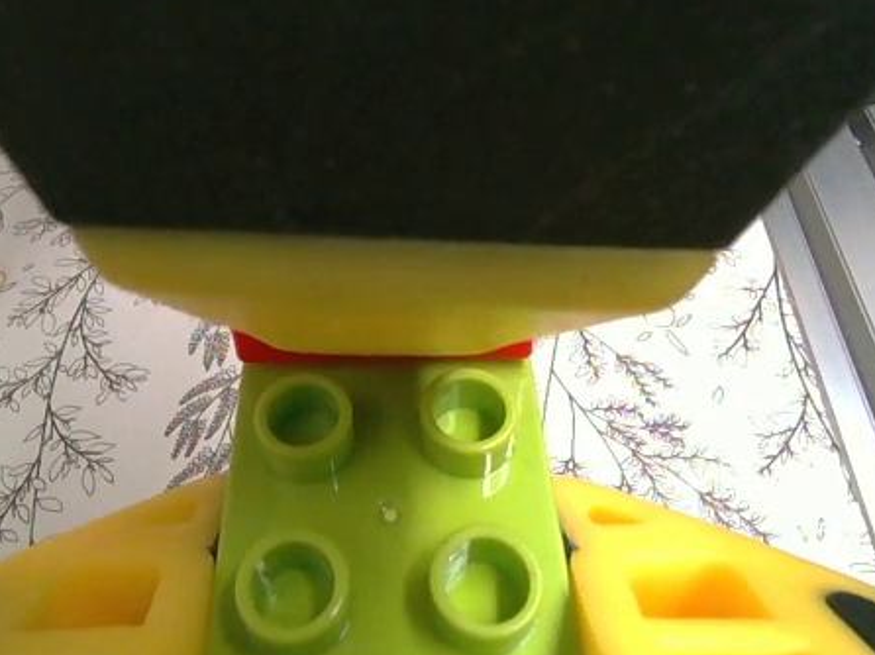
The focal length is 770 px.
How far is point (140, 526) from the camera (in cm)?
7.8
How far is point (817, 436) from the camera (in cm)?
18.6
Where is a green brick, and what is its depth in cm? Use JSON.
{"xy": [391, 573], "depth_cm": 6.6}
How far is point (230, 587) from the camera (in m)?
0.066
